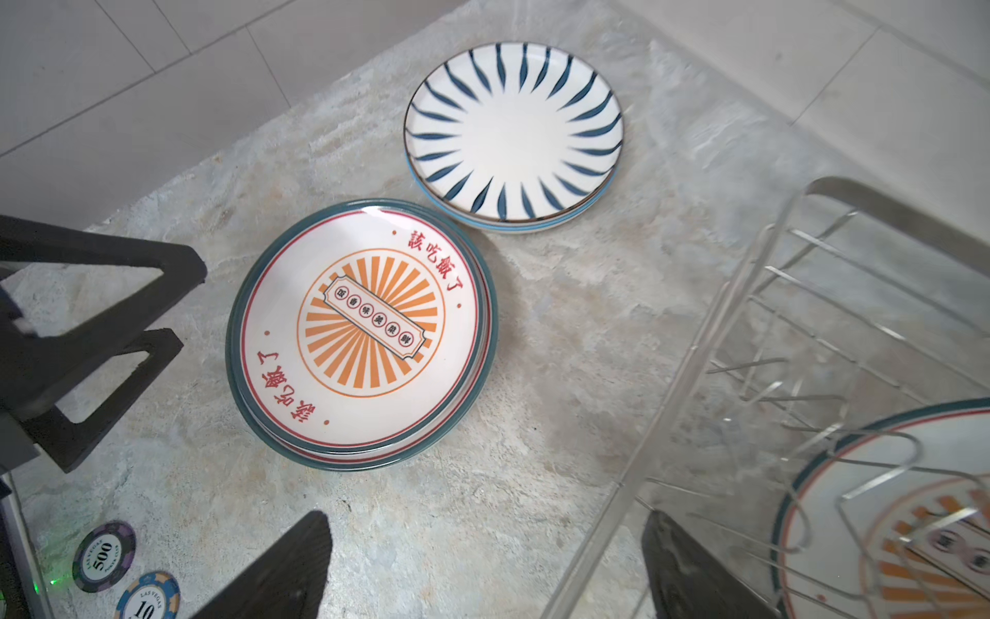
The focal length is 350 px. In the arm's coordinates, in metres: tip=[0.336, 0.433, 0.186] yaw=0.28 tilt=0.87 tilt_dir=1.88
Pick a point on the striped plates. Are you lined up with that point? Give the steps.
Striped plates: at (514, 132)
Going straight down, the gripper lands at: (480, 506)
Gap right in the picture ~ 0.035 m
Gap up in the picture ~ 0.307 m
Picture right, in the arm's axes = (cos(yaw), sin(yaw)) = (cos(0.28), sin(0.28)) = (0.961, 0.276)
Picture up, in the arm's axes = (-sin(yaw), cos(yaw)) = (-0.276, 0.961)
Move = gap right * picture right + gap up * picture up = 0.035 * (0.961, 0.276) + 0.307 * (-0.276, 0.961) = (-0.051, 0.305) m
Goal = tip + move = (0.336, 0.433) + (-0.051, 0.305) = (0.285, 0.738) m
Distance to move = sqrt((-0.051)**2 + 0.305**2) = 0.309 m
Lined up (within 0.02 m)? 0.309 >= 0.02, so no
